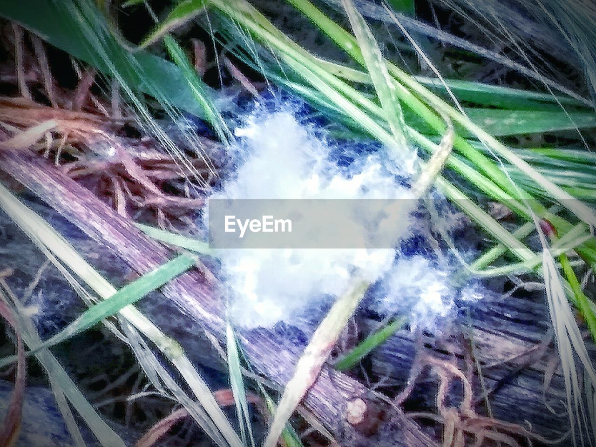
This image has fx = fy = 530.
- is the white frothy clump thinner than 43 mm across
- no
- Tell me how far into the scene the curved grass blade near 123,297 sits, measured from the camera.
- 142 mm
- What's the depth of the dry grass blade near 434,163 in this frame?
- 139 mm
